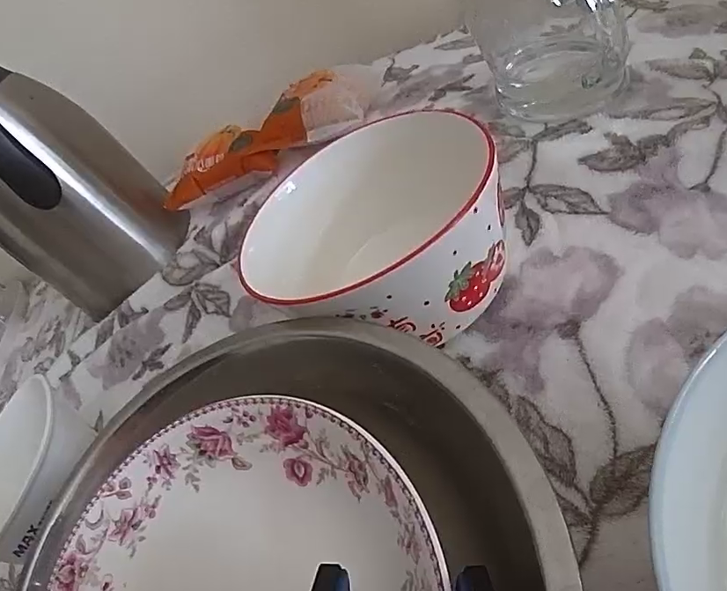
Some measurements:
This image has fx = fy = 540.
Between pixel [612, 572] and pixel [404, 299], the lens is nearest to pixel [612, 572].
Comparing pixel [581, 468] and pixel [446, 469], the smaller distance from the camera belongs to pixel [446, 469].
In camera coordinates, pixel [173, 36] has a depth of 484 mm.
The image puts pixel [432, 409] at a depth of 144 mm.
Pixel [65, 111] appears at a camera distance of 361 mm.
The Euclidean distance from pixel [446, 469] to pixel [173, 36] measures 518 mm.
